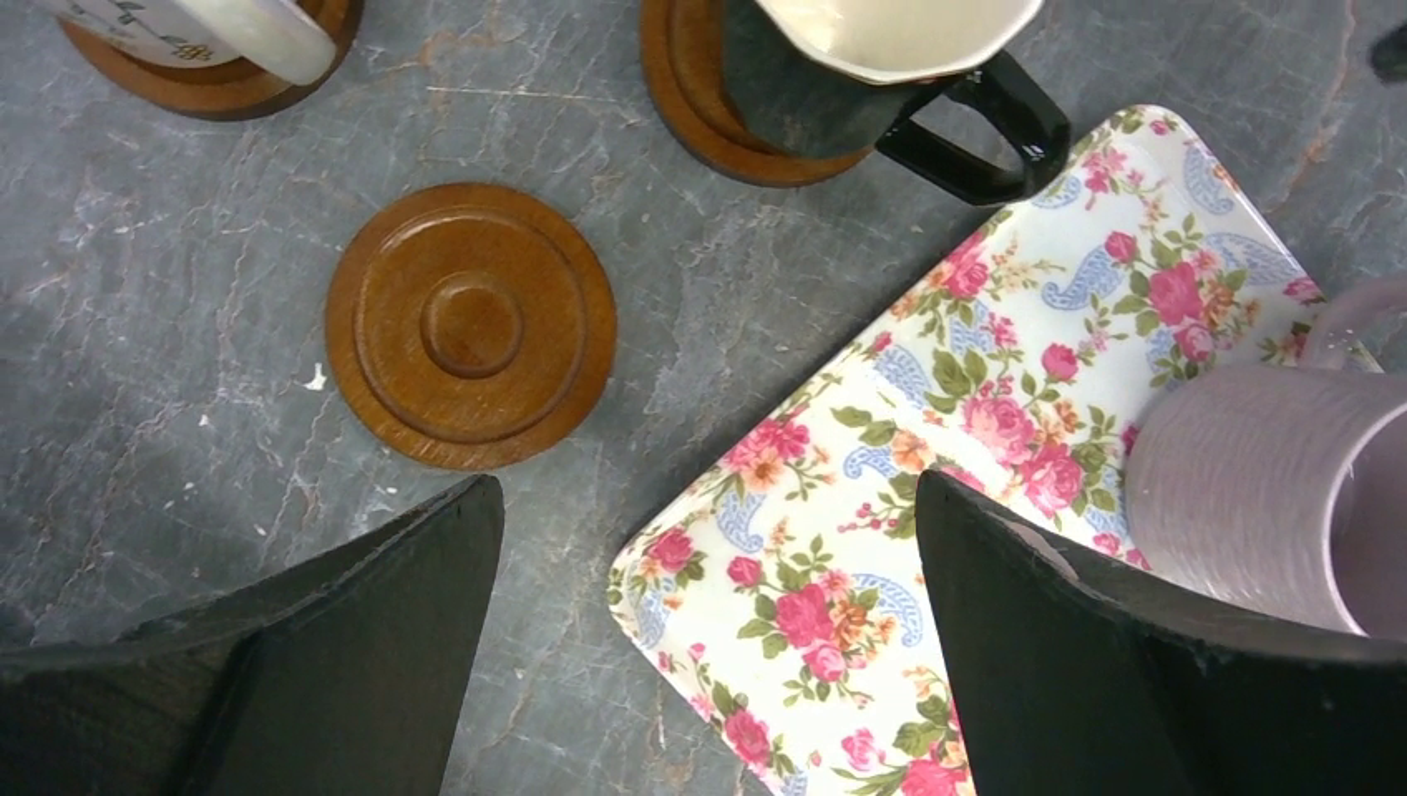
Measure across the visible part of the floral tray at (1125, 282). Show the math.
Actual size ~ 29.5 cm
Opposite edges: (722, 735), (1276, 240)
Apparent size = sqrt((1276 - 722)**2 + (735 - 240)**2) = 743 px
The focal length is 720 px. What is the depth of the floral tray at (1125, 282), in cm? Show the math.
Depth = focal length * actual size / apparent size = 720 * 29.5 / 743 = 28.6 cm
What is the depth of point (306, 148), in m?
0.275
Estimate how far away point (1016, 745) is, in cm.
9.9
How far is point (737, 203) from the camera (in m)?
0.286
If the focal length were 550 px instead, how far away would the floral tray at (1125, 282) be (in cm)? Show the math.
Depth = focal length * actual size / apparent size = 550 * 29.5 / 743 = 21.8 cm
